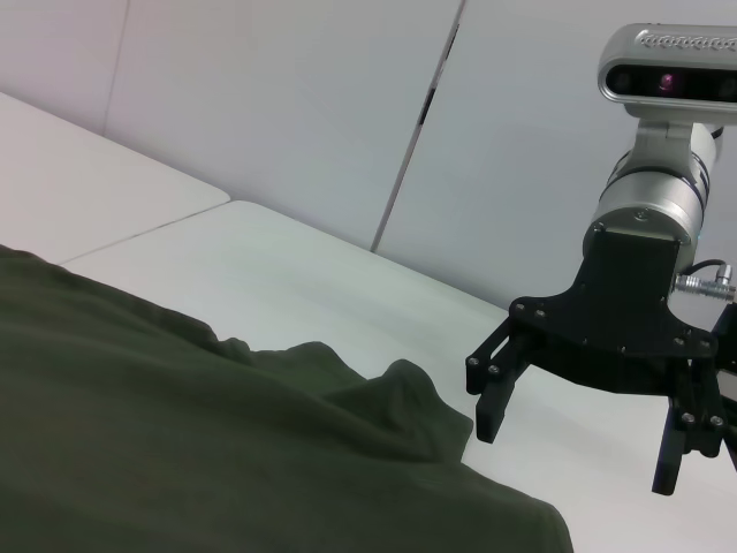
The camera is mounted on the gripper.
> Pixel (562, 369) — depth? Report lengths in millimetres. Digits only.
371
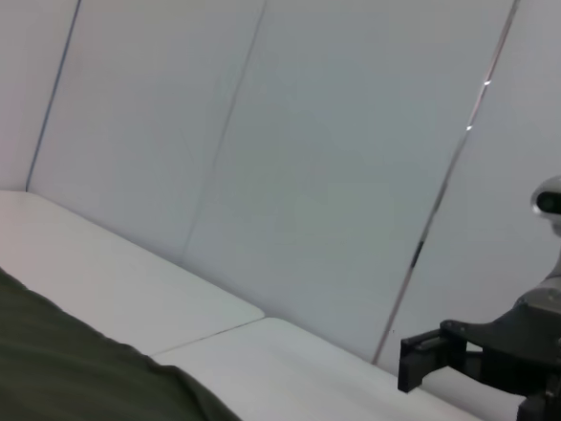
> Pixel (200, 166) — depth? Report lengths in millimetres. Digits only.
1007
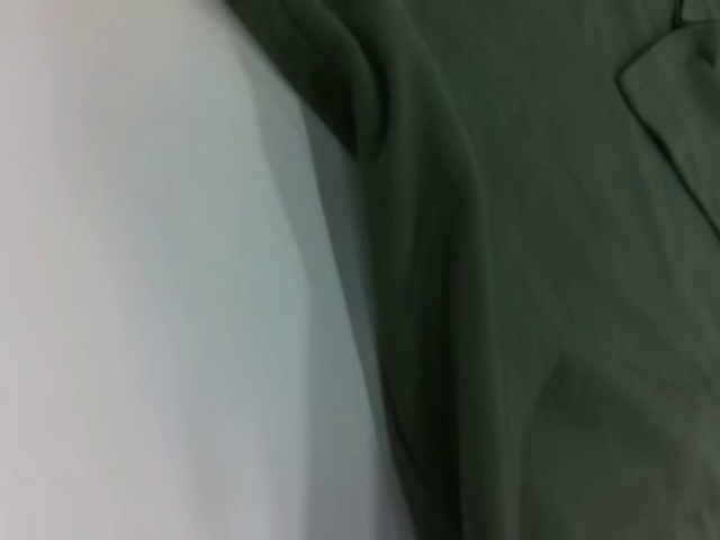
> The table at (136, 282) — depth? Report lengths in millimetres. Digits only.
170
